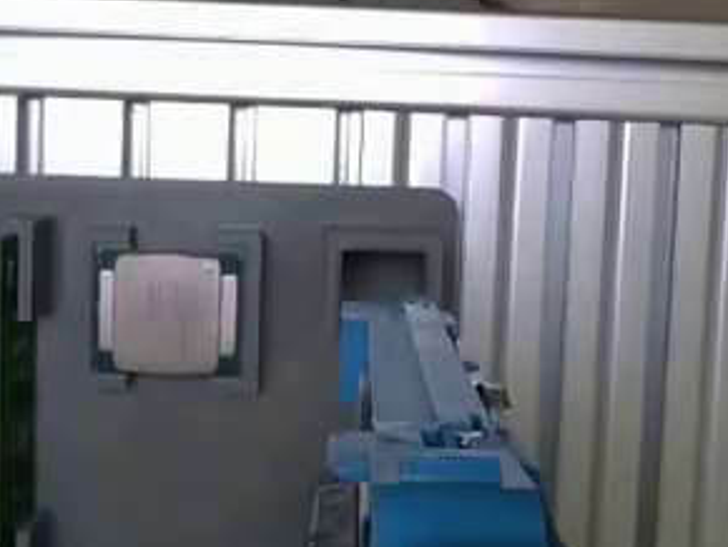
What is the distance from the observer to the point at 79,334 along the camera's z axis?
357 millimetres

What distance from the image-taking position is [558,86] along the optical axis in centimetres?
36.8

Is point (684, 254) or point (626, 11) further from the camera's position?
point (626, 11)

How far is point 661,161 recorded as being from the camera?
1.229 feet

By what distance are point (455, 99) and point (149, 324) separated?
0.452ft

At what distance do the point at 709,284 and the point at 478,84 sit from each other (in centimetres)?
11.6

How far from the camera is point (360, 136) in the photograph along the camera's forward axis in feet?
1.203

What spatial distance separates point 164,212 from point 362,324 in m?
0.154

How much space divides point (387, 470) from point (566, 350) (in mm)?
258

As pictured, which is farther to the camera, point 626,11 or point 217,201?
point 626,11

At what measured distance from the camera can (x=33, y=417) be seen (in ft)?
1.188

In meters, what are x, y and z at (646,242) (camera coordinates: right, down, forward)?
(0.106, -0.012, 0.375)

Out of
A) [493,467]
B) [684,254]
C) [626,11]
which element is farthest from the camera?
[626,11]

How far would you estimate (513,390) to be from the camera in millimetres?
377

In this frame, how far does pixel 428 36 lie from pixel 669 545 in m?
0.213

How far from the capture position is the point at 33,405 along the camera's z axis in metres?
0.361

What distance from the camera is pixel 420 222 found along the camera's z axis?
36.2cm

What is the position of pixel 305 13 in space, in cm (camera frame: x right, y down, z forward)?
(-2.2, -9.6, 36.0)

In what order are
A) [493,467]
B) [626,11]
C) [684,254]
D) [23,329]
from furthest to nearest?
[626,11], [684,254], [23,329], [493,467]

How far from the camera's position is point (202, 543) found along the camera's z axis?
0.371 meters

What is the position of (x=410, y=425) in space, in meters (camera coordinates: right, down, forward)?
(0.007, 0.024, 0.159)

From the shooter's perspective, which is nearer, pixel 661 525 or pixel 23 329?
pixel 23 329

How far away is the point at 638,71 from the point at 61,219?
0.718ft
